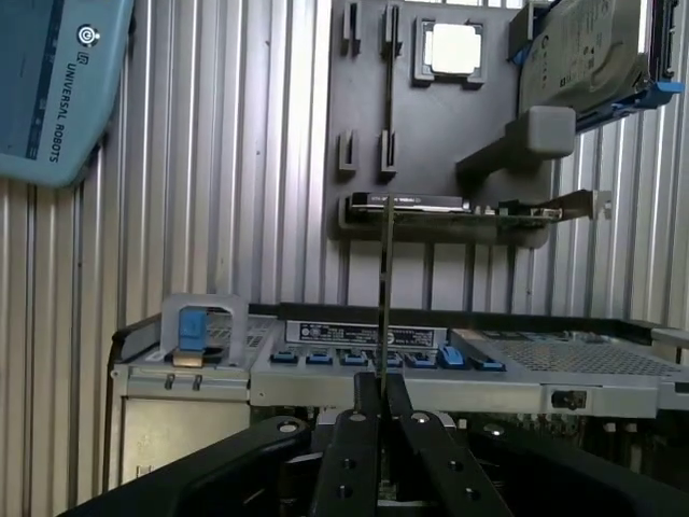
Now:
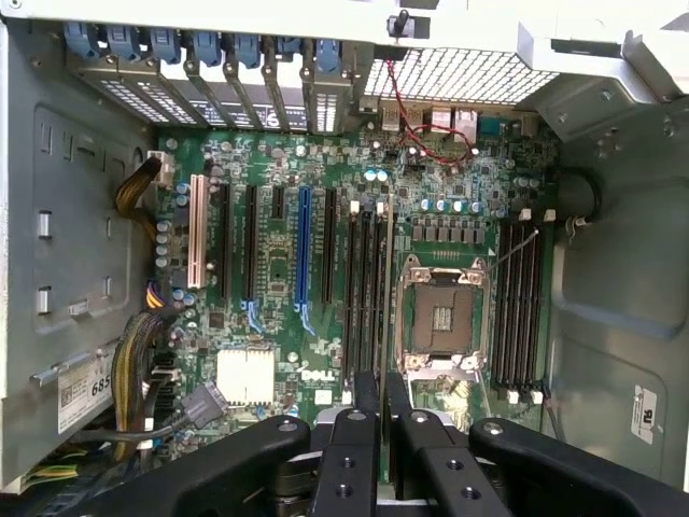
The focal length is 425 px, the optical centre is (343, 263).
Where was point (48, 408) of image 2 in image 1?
out of view
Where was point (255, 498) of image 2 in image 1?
on the gripper
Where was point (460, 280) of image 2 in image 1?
hidden
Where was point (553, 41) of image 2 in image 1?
[676, 384]
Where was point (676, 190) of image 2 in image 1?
out of view
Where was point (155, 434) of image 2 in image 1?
out of view
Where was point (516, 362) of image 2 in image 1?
out of view
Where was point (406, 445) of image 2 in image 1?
on the gripper
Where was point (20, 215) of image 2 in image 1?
out of view
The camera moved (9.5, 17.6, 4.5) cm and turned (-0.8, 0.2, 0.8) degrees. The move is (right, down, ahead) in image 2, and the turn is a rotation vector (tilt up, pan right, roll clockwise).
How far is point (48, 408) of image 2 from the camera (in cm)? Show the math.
Same point in image 1: out of view, so can't triangulate
Estimated depth ≈ 22.2 cm
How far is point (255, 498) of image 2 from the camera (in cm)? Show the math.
Same point in image 1: it moves with the camera, so can't triangulate
Estimated depth ≈ 9.4 cm
